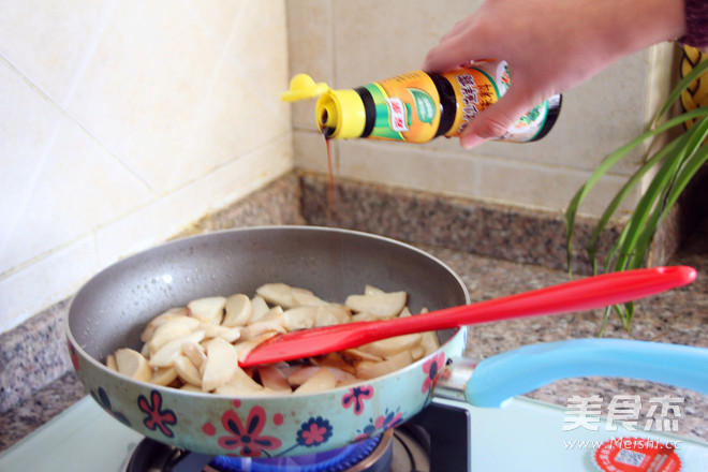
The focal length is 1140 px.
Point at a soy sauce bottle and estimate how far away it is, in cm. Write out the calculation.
Location: (421, 105)
Endpoints: (283, 99), (560, 103)
Size in the image = sqrt((560 - 283)^2 + (103 - 99)^2) = 277 px
True size ≈ 19.4 cm
Depth = focal length * true size / size in the image = 1140 * 19.4 / 277 = 79.8 cm
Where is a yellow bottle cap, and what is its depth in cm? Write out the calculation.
Location: (303, 88)
Endpoints: (280, 94), (327, 85)
Size in the image = sqrt((327 - 280)^2 + (94 - 85)^2) = 48 px
True size ≈ 3.2 cm
Depth = focal length * true size / size in the image = 1140 * 3.2 / 48 = 76.0 cm
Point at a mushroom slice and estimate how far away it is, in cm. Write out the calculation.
Location: (378, 304)
Endpoints: (344, 304), (404, 304)
Size in the image = 404 - 344 = 60 px
True size ≈ 4.7 cm
Depth = focal length * true size / size in the image = 1140 * 4.7 / 60 = 89.3 cm
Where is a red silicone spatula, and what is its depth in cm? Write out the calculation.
Location: (477, 311)
Endpoints: (239, 363), (693, 273)
Size in the image = sqrt((693 - 239)^2 + (363 - 273)^2) = 463 px
True size ≈ 28.6 cm
Depth = focal length * true size / size in the image = 1140 * 28.6 / 463 = 70.4 cm
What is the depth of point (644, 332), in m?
0.986
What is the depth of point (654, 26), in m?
0.746
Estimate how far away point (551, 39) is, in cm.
76.4
